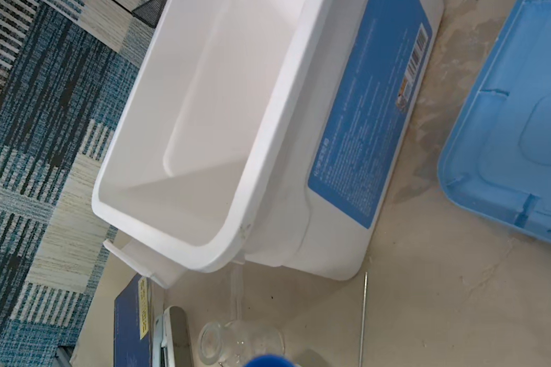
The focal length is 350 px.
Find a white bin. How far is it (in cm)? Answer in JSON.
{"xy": [213, 75], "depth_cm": 39.6}
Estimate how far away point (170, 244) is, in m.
0.222
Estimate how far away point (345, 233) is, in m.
0.283
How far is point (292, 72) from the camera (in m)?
0.192
